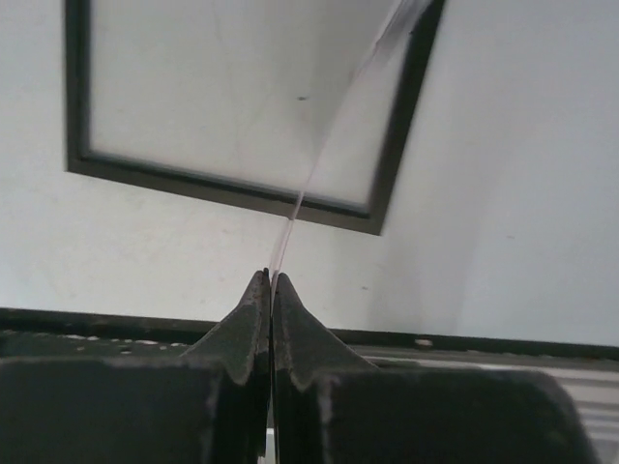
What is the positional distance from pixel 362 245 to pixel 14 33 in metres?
0.413

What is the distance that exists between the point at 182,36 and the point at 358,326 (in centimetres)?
35.1

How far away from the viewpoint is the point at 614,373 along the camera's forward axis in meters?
0.467

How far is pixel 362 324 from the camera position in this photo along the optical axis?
47.3 cm

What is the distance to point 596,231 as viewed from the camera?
41.7cm

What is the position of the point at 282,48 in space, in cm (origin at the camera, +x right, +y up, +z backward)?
(-2.5, 16.8, -38.0)

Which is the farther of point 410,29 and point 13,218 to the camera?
point 13,218

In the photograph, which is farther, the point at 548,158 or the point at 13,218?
the point at 13,218

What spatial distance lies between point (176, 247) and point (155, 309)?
0.297 feet

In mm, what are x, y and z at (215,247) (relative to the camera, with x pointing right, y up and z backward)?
(-105, -18, -456)

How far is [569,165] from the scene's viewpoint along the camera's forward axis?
1.306ft

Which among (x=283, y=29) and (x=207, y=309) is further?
(x=207, y=309)

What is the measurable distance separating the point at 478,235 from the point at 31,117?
1.577ft

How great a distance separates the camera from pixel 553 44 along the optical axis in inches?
14.39

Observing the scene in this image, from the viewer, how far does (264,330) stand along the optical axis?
9.2cm

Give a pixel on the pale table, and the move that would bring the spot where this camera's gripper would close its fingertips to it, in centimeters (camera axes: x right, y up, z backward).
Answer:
(539, 145), offset (22.1, 9.6, -24.5)

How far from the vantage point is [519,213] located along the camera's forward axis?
1.367 feet

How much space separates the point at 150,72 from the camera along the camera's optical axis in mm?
396
